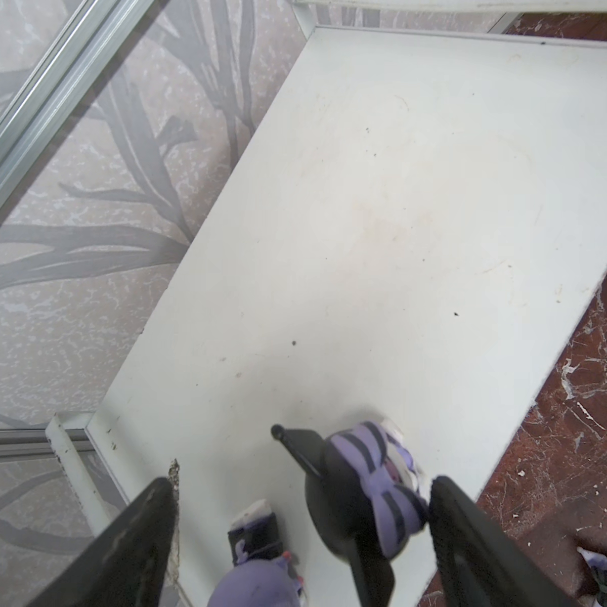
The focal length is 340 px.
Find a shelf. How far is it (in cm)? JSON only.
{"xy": [396, 210], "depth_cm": 16.4}
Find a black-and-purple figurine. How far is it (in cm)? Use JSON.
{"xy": [370, 488], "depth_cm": 9.0}
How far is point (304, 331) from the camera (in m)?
0.170
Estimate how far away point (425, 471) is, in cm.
13.0
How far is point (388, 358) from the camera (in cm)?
14.8
